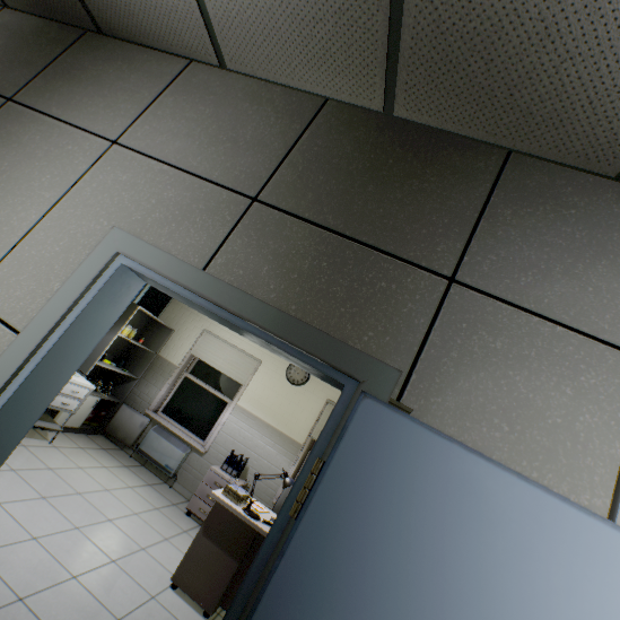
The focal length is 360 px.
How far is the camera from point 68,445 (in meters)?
5.21

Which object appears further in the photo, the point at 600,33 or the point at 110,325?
the point at 110,325

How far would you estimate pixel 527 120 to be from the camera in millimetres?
1382

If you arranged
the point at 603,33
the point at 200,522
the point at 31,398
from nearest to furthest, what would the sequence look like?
the point at 603,33 → the point at 31,398 → the point at 200,522

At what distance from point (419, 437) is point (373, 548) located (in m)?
0.31

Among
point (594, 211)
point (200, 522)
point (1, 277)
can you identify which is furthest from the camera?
point (200, 522)

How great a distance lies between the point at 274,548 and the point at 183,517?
4.91 m

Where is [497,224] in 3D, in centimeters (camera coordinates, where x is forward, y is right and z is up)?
(143, 75, 35)

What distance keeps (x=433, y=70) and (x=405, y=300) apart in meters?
0.93

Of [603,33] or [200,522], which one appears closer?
[603,33]

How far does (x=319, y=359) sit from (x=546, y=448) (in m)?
0.75

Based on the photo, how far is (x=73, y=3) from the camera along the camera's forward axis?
2157 mm

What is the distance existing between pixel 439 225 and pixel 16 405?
1.83 meters

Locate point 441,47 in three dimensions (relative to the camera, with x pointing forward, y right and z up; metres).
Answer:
(1.31, 0.49, 0.99)

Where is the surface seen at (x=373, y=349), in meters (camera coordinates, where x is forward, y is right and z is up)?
(1.30, 0.23, -0.14)

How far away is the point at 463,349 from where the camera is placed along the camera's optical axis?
126 cm

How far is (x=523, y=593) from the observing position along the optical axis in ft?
2.90

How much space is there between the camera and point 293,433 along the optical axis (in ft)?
19.8

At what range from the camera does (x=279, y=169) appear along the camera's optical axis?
1.68 meters

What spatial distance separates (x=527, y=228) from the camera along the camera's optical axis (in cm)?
140

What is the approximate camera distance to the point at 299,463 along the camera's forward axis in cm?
592

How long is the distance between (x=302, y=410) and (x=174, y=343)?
2.77 m
